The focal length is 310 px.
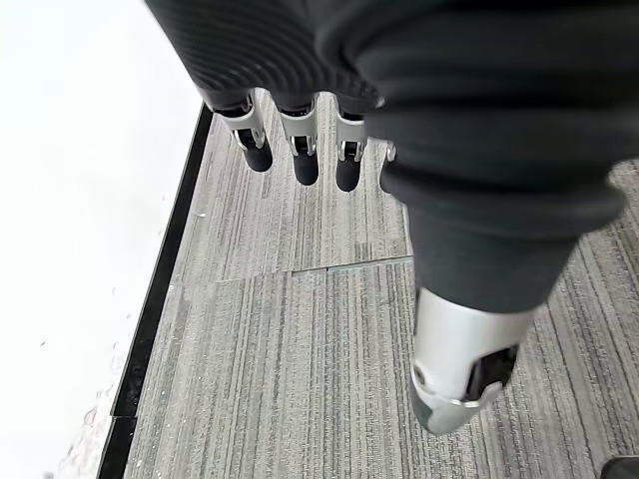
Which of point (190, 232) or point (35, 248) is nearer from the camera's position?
point (35, 248)

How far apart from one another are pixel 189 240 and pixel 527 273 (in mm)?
718

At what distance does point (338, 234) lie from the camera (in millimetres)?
545

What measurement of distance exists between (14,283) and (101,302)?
0.402 feet

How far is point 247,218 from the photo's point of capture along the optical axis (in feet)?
2.13

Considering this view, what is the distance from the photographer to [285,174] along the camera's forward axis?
66.6cm

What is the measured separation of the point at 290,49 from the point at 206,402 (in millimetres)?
540

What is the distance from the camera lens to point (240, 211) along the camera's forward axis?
2.189 feet

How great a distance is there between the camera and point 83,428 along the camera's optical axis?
0.48 metres

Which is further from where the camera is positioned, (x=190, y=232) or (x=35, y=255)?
(x=190, y=232)

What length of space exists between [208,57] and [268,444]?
1.551 feet

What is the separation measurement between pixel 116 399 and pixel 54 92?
529 mm

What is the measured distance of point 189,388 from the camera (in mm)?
519

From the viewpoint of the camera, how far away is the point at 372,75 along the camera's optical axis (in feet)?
0.18

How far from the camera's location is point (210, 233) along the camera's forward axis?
2.211 ft

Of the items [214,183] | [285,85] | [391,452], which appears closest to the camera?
[285,85]

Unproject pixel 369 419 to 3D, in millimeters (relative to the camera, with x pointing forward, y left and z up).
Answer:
(398, -57, -207)

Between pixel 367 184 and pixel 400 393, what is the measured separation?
353 mm

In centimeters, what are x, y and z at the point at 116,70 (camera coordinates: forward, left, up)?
(63.3, 42.4, 38.1)

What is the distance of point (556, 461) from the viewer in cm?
31.5

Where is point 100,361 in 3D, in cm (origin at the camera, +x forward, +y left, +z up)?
(52.3, 37.6, -17.4)

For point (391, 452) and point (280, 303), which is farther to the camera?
point (280, 303)

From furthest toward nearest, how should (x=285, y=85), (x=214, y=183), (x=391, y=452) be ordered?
(x=214, y=183), (x=391, y=452), (x=285, y=85)
